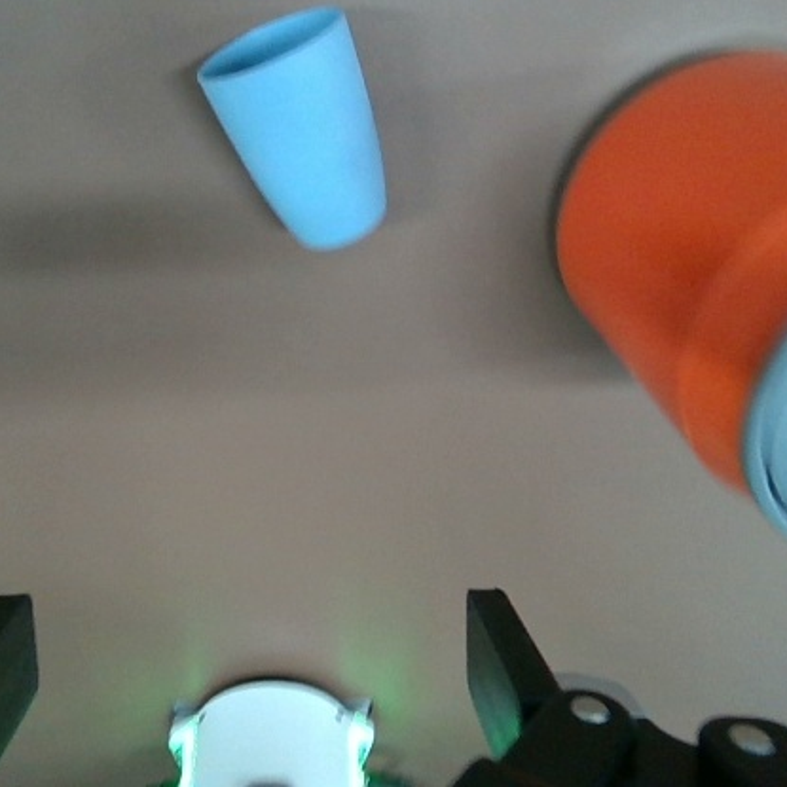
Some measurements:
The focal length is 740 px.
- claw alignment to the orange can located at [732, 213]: 18.1 cm right, 9.3 cm up
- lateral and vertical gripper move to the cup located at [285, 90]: 0.6 cm right, 15.1 cm up
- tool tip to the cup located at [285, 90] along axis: 19.1 cm
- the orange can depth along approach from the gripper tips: 13.1 cm
